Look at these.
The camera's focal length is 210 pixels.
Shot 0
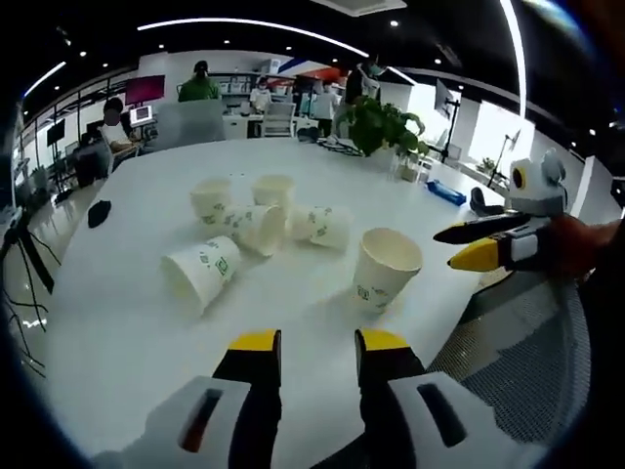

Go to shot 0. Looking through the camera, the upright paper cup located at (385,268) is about 18 cm away.
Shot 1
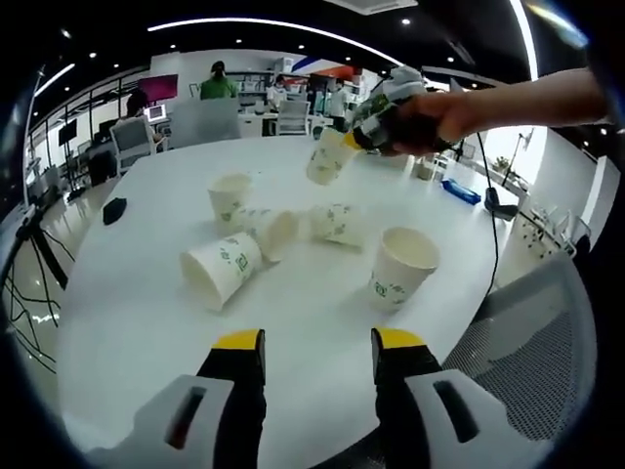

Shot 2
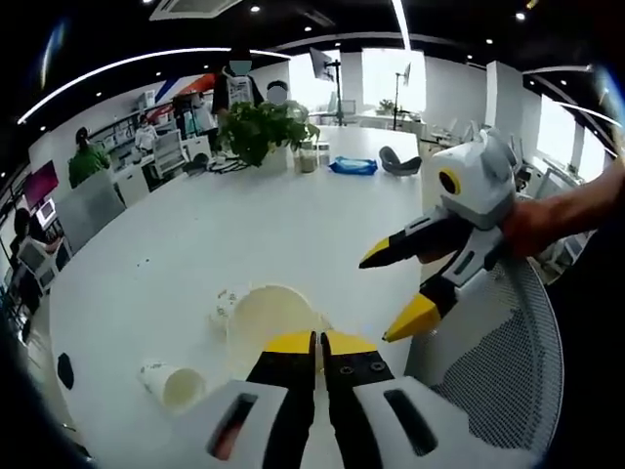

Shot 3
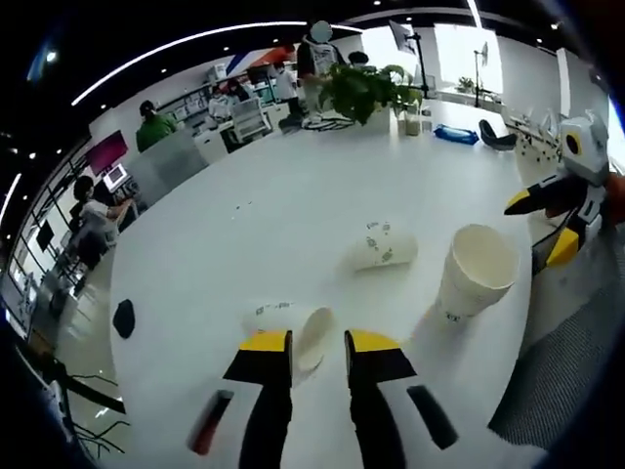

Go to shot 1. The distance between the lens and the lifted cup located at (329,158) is 31 cm.
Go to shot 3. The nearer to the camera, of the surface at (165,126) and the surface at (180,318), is the surface at (180,318).
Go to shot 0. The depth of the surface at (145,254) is 25 cm.
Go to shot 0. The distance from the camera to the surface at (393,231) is 23 cm.
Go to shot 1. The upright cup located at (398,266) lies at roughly 18 cm from the camera.
